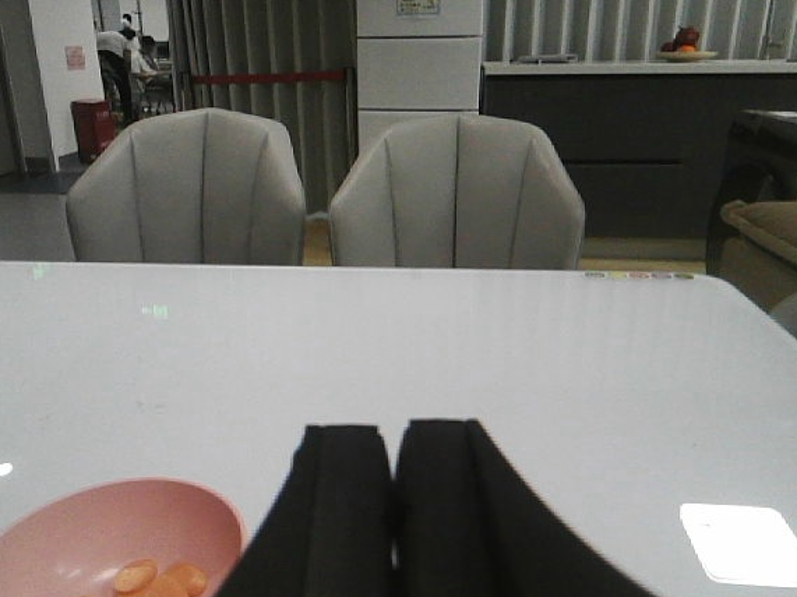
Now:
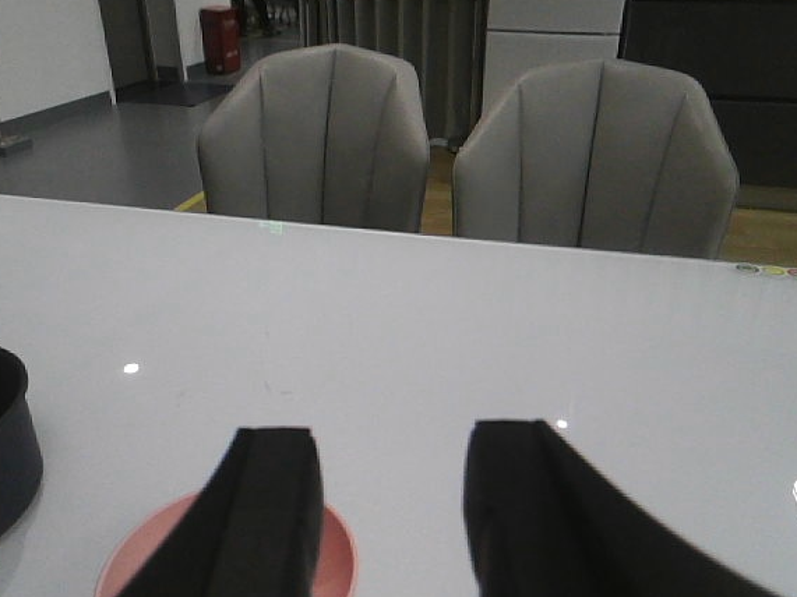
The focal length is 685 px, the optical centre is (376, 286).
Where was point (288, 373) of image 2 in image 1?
[161, 389]
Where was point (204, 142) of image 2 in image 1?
[72, 204]
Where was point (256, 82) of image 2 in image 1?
[126, 146]
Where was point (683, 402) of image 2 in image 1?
[546, 379]
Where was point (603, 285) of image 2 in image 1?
[471, 295]
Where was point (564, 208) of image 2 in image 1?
[437, 249]
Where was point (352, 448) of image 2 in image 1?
[229, 446]
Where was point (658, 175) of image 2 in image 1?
[516, 212]
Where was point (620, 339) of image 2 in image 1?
[488, 335]
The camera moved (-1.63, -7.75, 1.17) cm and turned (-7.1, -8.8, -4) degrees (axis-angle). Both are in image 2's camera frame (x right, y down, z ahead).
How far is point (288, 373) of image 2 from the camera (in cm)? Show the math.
In image 1: (161, 389)
Lens distortion: small
Without the rotation = (161, 389) rotated by (7.1, 8.8, 4) degrees = (270, 290)
Disparity in y = 290 - 373 = -83 px
Pixels from centre = 290 - 286 = 4 px
Depth = (focal length · move down - pixels from centre · move ahead) / disparity = (685 · (-7.75) - 4 · 1.17) / (-83) = (-5308.75 - 4.68) / (-83) = -5313.43 / (-83) = 64.0 cm
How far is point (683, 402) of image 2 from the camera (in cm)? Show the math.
In image 1: (546, 379)
Lens distortion: small
Without the rotation = (546, 379) rotated by (7.1, 8.8, 4) degrees = (656, 312)
Disparity in y = 312 - 402 = -90 px
Pixels from centre = 312 - 286 = 26 px
Depth = (focal length · move down - pixels from centre · move ahead) / disparity = (685 · (-7.75) - 26 · 1.17) / (-90) = (-5308.75 - 30.42) / (-90) = -5339.17 / (-90) = 59.3 cm
